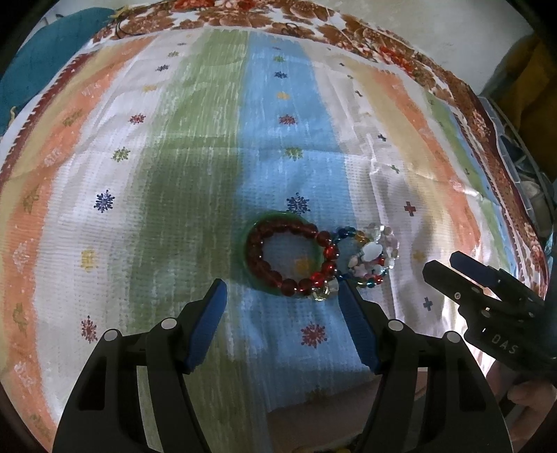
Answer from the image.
> If you measured from the camera, would the surface at column 241, row 320 or the surface at column 242, row 197 be closer? Answer in JSON.
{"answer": "surface at column 241, row 320"}
> Where along the depth axis is the surface at column 346, row 186, counting from the camera in inches? Answer in JSON.
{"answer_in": 8.7}
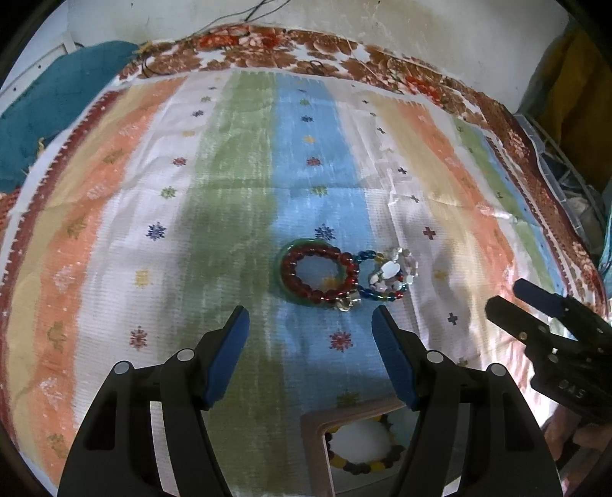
> If you measured from the camera, would the surface at column 379, row 333 or the surface at column 156, row 288 be closer? Answer in JSON.
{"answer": "surface at column 379, row 333"}
> Where along the depth axis is the surface at column 402, row 64, counting from the camera in inches? Answer in JSON.
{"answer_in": 23.0}
